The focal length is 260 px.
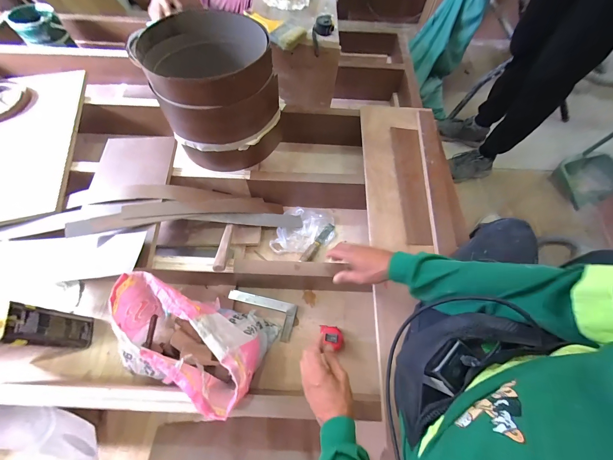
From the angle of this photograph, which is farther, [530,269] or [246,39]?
[246,39]

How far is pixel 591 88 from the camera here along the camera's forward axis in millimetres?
1392

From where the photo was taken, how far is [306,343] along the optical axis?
28.27 inches

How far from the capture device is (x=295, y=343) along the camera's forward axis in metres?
0.717

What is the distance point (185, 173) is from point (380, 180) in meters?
0.588

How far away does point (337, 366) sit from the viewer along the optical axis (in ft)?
1.630

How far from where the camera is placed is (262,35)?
0.661 meters

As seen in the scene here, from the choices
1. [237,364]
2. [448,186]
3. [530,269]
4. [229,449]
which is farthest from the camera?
[448,186]

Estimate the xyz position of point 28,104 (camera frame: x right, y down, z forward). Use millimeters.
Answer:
(-973, -440, 902)

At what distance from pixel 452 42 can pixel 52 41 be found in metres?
1.700

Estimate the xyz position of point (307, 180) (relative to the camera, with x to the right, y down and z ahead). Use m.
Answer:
(0.004, -0.151, 0.780)

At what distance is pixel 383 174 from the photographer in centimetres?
76.6

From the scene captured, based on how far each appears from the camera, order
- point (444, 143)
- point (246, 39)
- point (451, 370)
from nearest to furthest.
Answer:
point (451, 370) < point (246, 39) < point (444, 143)

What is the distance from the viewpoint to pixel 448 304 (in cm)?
45.9

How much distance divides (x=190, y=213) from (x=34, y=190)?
2.733ft

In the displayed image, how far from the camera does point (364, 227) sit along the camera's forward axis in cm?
86.5

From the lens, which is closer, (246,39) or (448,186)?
(246,39)

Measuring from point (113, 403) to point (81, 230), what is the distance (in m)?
0.390

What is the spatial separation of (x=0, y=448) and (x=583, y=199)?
2094 millimetres

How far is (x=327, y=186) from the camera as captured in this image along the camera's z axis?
79.5cm

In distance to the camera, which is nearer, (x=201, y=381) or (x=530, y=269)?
(x=530, y=269)

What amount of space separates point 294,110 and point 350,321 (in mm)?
710

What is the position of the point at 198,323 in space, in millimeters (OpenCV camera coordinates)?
(-214, 184, 509)
